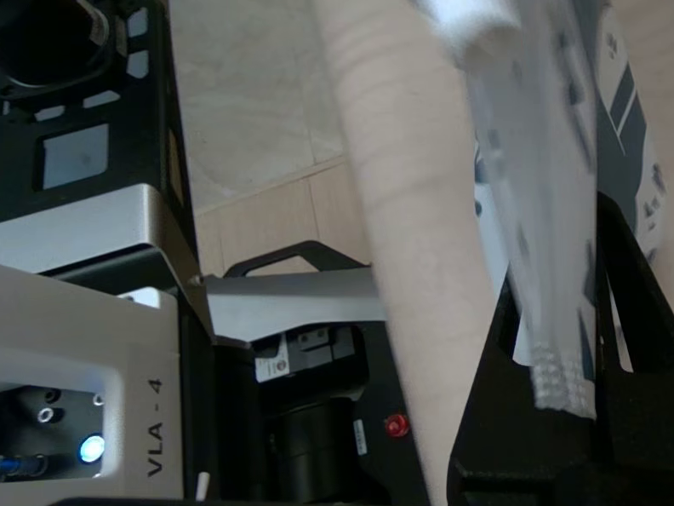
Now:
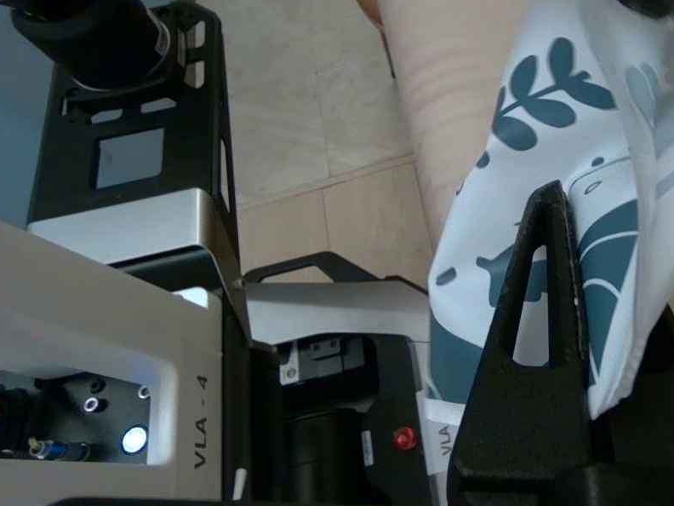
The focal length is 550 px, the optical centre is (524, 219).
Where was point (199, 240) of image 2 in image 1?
[148, 238]
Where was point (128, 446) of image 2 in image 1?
[86, 456]
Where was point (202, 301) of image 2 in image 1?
[154, 302]
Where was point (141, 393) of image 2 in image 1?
[96, 401]
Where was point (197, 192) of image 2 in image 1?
[144, 188]
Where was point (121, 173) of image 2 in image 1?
[67, 172]
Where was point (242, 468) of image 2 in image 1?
[205, 472]
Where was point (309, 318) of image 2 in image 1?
[294, 309]
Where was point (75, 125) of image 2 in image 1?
[15, 125]
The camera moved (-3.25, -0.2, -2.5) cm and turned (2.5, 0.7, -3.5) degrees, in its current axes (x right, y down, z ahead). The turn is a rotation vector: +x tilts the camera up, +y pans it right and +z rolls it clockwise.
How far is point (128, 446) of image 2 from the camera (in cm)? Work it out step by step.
Same point in image 1: (86, 456)
Lens distortion: too large to triangulate
Depth ≈ 38.3 cm
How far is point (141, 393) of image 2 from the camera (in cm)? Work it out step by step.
Same point in image 1: (96, 401)
Lens distortion: too large to triangulate
Depth ≈ 39.2 cm
